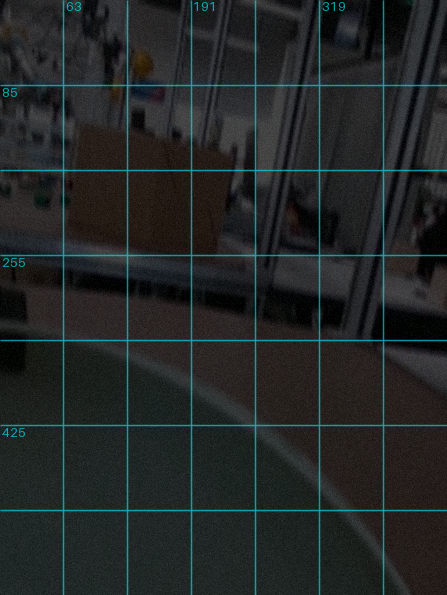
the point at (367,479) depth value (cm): 59
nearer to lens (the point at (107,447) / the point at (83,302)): point at (107,447)
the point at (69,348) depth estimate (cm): 15
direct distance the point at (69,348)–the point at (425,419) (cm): 71
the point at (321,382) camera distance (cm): 87
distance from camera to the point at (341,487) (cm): 57
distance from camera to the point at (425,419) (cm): 80
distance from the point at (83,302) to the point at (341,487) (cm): 58
